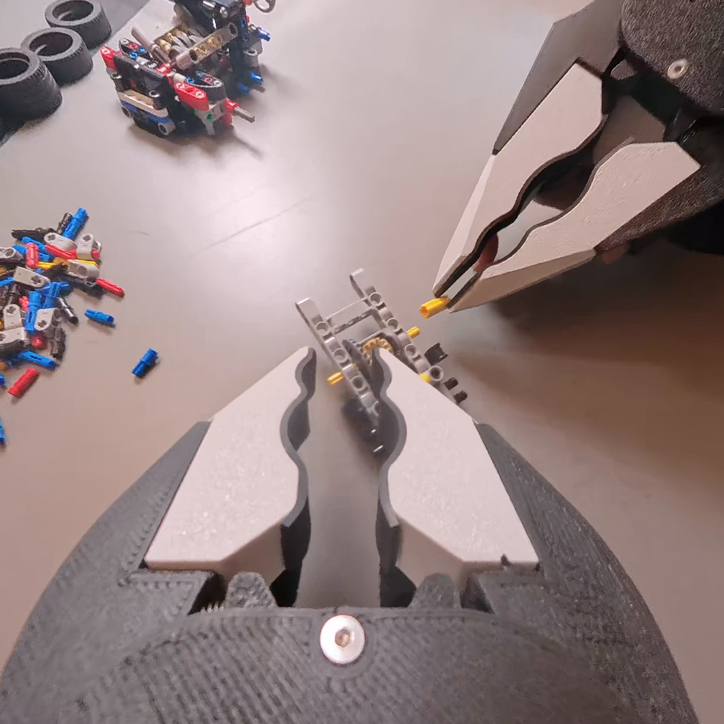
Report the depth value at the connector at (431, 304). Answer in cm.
The depth is 19.1 cm.

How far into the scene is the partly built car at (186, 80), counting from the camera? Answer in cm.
I'd estimate 25.0 cm.

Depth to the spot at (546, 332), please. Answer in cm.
Close to 21.8 cm.

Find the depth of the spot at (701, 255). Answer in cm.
The camera is 25.2 cm from the spot at (701, 255).

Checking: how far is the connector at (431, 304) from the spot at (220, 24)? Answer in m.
Somewhere around 0.249 m.

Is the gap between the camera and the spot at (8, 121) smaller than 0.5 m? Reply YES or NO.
YES

